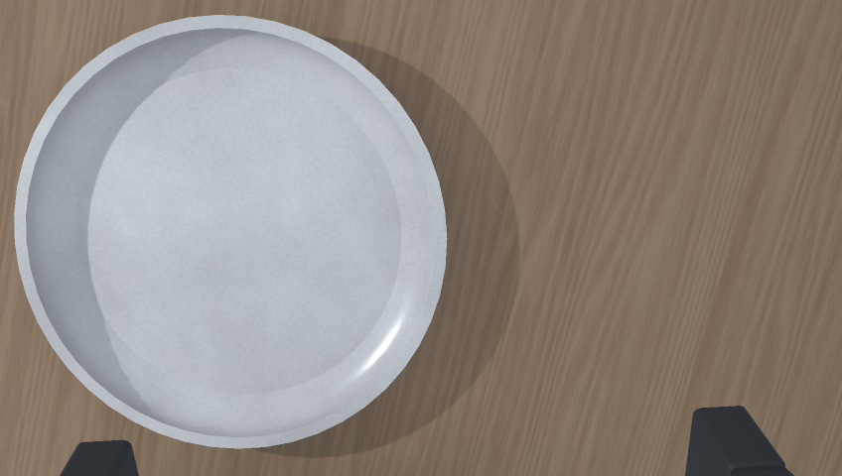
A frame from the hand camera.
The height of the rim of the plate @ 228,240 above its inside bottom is 1.0 cm.
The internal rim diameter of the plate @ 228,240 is 12.6 cm.
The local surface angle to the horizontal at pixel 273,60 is 25°.
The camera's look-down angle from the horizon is 82°.
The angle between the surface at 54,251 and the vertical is 58°.
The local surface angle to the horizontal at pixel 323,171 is 0°.
